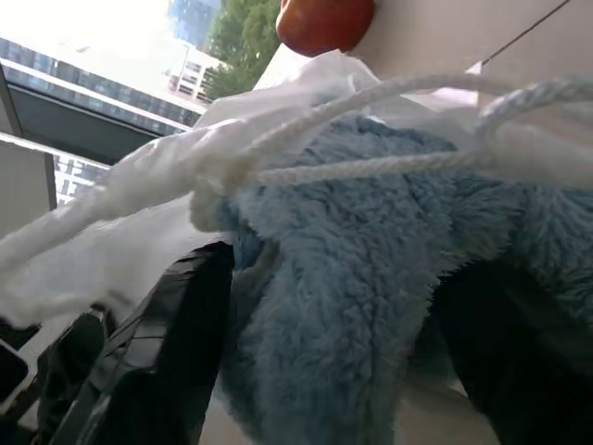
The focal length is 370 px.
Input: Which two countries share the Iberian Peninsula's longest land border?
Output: Spain and Portugal share the longest land border on the Iberian Peninsula.
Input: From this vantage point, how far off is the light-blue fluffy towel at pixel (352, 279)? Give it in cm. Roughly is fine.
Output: about 6 centimeters
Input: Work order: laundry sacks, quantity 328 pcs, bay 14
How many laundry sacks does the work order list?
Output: The work order lists 328 pcs of laundry sacks.
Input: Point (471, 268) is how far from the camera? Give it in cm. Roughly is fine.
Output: about 7 centimeters
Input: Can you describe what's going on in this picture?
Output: Black gripper fingers are around a fluffy blue item that sits in a translucent white bag with a drawstring. A round red object, possibly a fruit, rests on a pale surface near the top. Through a window on the left there are buildings and some green trees.
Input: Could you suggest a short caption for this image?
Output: Gripper handling a fluffy item in a drawstring bag
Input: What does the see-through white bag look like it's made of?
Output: Thin, translucent plastic
